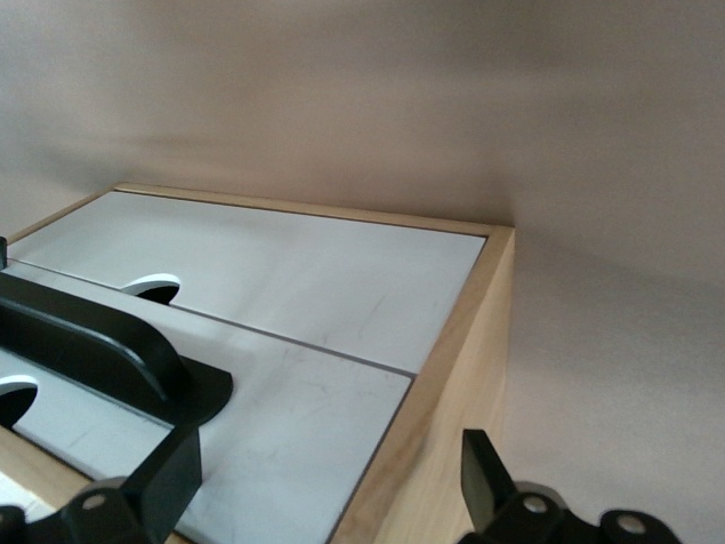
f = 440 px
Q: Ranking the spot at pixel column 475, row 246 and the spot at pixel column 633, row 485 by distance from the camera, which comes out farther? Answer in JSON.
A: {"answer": "spot at pixel column 633, row 485"}
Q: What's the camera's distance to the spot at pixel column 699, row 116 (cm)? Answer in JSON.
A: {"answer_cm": 17.1}
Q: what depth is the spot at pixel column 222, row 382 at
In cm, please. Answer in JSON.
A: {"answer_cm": 17.5}
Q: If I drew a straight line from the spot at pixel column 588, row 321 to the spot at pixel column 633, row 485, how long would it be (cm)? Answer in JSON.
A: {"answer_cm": 15.6}
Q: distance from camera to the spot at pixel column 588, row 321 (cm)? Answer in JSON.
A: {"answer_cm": 24.9}
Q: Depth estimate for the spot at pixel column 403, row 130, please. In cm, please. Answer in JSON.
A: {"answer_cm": 23.0}
